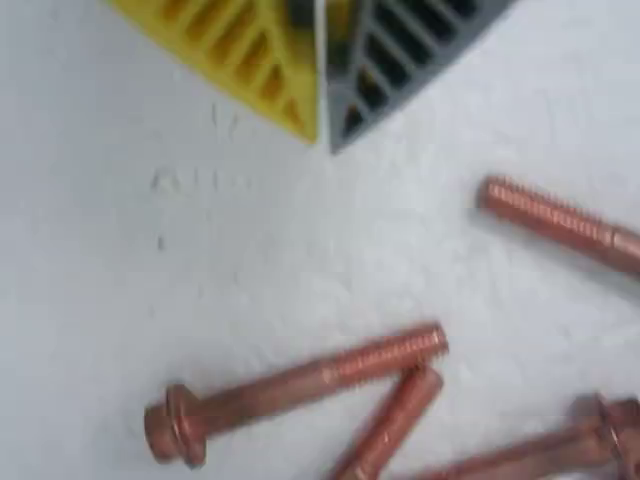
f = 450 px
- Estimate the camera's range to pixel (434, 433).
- Maybe 7.0 inches.
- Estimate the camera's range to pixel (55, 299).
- Maybe 7.6 inches.
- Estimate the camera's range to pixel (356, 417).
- Maybe 7.2 inches.
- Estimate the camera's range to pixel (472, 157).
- Maybe 7.2 inches.
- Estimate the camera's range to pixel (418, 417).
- Maybe 6.8 inches.
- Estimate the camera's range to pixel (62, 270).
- Maybe 7.7 inches.
